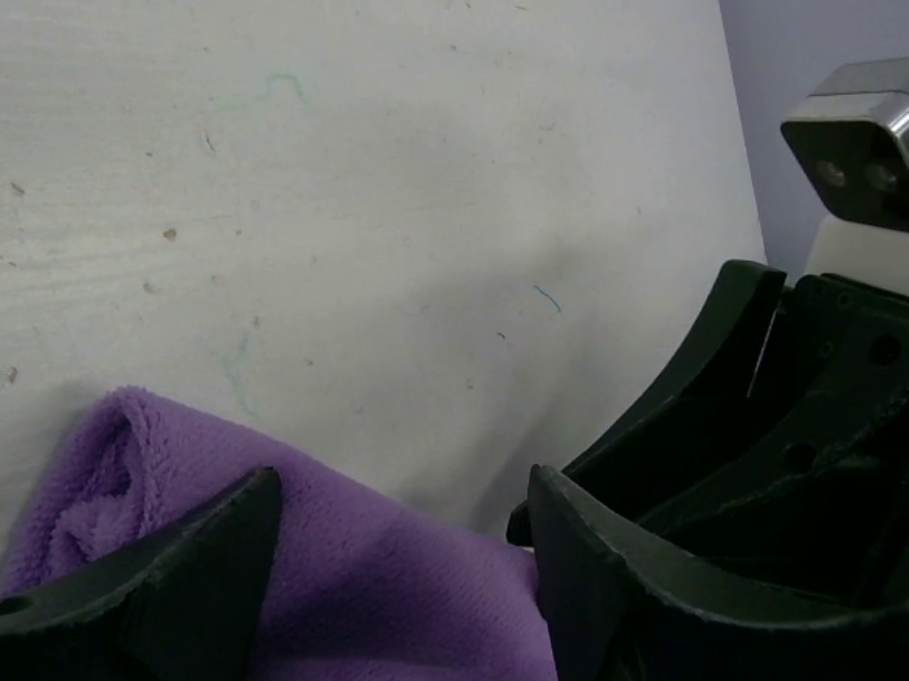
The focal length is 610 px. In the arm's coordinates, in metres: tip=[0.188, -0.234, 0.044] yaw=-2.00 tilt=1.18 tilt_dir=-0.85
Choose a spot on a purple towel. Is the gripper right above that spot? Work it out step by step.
Purple towel: pixel (337, 596)
Where the gripper would land: (362, 476)
Error right in the picture ≈ -0.009 m
Error up in the picture ≈ -0.028 m
Picture right, in the arm's axes = (cos(yaw), sin(yaw)) = (cos(-2.00), sin(-2.00)) = (-0.416, -0.909)
Picture up, in the arm's axes = (-sin(yaw), cos(yaw)) = (0.909, -0.416)
Move = error right * picture right + error up * picture up = -0.009 * (-0.416, -0.909) + (-0.028) * (0.909, -0.416) = (-0.022, 0.020) m
Target = tip + move = (0.188, -0.234) + (-0.022, 0.020) = (0.166, -0.214) m
Length of the move = sqrt((-0.022)^2 + 0.020^2) = 0.030 m
Lined up (within 0.02 m)? 0.030 >= 0.02, so no
